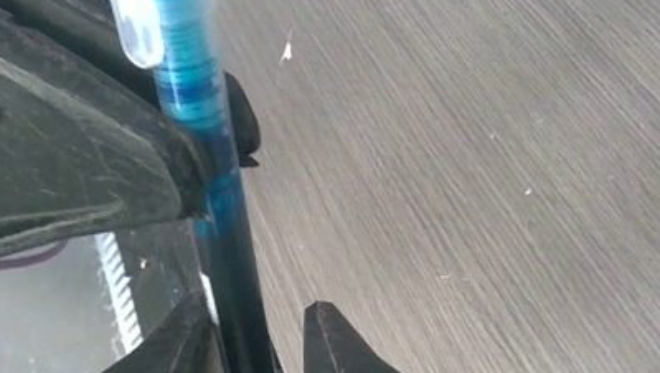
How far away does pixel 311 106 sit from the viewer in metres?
0.438

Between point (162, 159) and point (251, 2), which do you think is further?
point (251, 2)

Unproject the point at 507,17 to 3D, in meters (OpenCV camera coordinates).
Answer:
(0.084, -0.081, 0.357)

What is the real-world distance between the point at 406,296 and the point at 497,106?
10.2 centimetres

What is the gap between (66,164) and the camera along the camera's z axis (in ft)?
0.360

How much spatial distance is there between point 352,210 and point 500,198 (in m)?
0.089

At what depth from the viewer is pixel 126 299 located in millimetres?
522

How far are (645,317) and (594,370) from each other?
29mm

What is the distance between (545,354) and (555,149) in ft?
0.293

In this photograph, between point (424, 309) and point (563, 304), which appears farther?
point (424, 309)

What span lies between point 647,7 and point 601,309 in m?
0.127

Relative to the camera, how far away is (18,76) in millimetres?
103

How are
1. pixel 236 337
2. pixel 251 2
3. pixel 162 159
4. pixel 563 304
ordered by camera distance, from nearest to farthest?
pixel 162 159 → pixel 236 337 → pixel 563 304 → pixel 251 2

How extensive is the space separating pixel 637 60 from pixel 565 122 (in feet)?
0.124

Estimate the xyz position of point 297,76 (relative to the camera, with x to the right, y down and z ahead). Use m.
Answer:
(-0.021, -0.068, 0.451)

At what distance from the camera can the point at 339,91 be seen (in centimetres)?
42.4

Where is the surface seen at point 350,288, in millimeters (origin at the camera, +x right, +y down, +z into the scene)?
(10, 55, 386)

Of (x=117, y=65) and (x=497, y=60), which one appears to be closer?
(x=117, y=65)

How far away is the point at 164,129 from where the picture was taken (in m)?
0.101

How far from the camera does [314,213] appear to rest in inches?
16.36

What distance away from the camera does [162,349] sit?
10.8 cm

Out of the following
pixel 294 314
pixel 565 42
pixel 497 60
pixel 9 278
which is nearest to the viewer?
pixel 565 42

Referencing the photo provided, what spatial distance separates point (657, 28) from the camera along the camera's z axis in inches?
12.12
